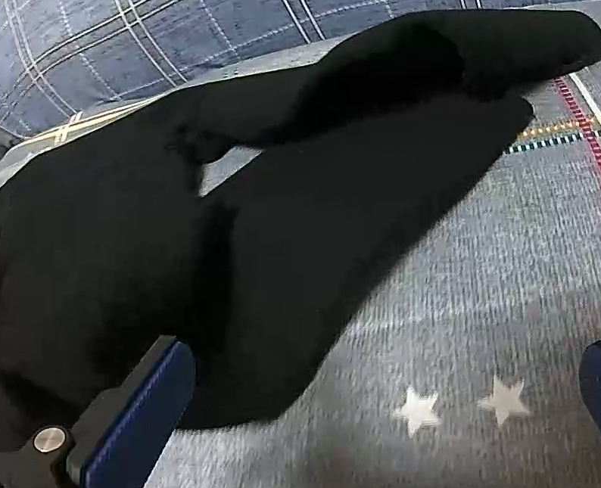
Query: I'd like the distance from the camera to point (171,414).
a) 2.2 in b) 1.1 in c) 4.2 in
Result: c
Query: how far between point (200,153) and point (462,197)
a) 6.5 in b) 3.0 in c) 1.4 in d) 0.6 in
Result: a
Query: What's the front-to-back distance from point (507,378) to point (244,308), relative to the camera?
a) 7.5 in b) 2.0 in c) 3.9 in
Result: b
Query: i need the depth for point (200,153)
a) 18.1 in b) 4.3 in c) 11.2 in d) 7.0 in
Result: c
